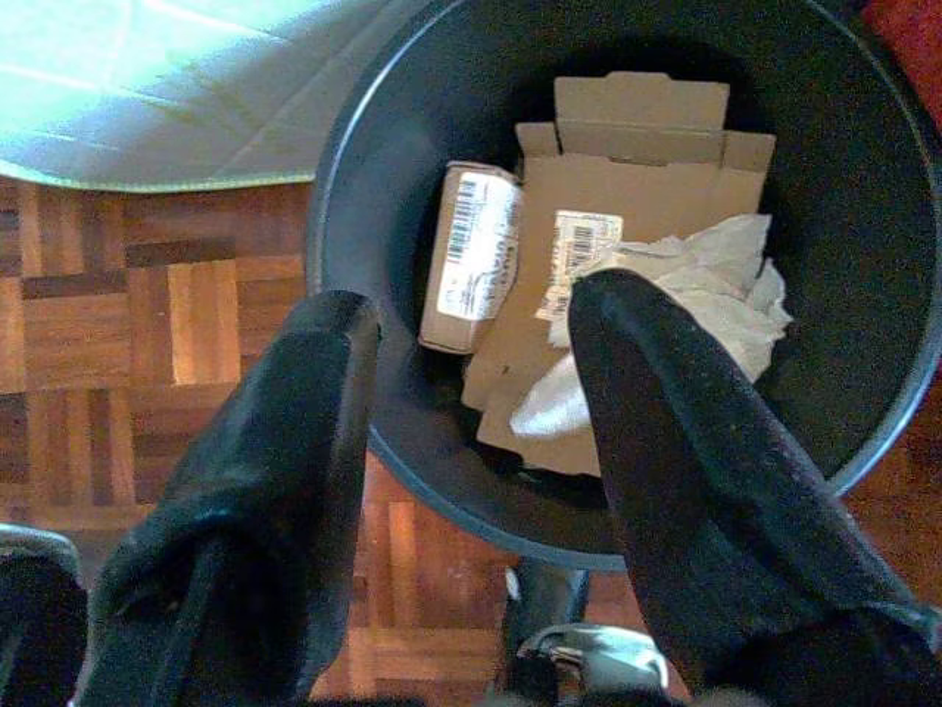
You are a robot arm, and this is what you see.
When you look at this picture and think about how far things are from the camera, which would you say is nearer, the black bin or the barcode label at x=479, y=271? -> The black bin
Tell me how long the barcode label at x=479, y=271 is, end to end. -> 3.8 inches
